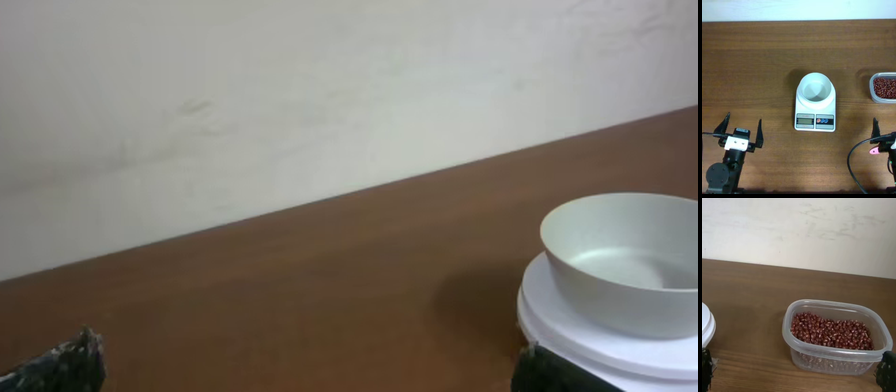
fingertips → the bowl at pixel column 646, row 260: 33.5 centimeters
